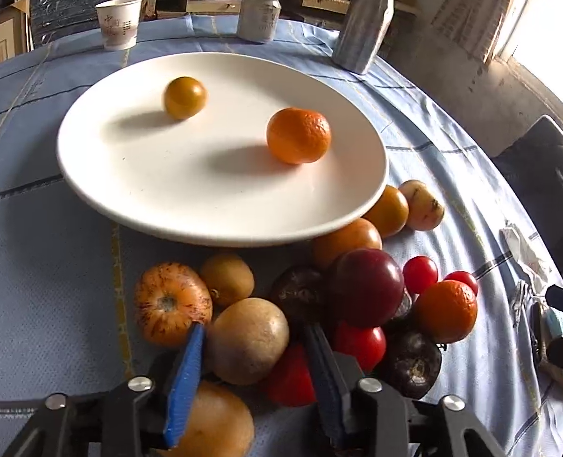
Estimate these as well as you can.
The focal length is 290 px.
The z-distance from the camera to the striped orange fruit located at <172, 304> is 12 cm.
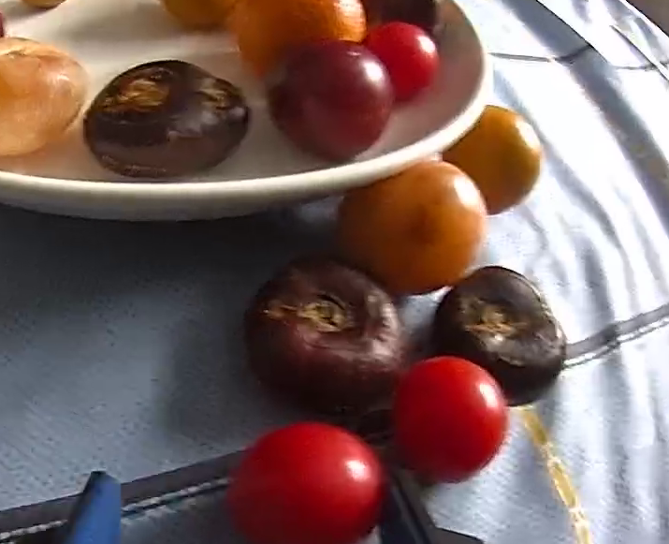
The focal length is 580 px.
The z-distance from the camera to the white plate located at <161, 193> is 12 cm.
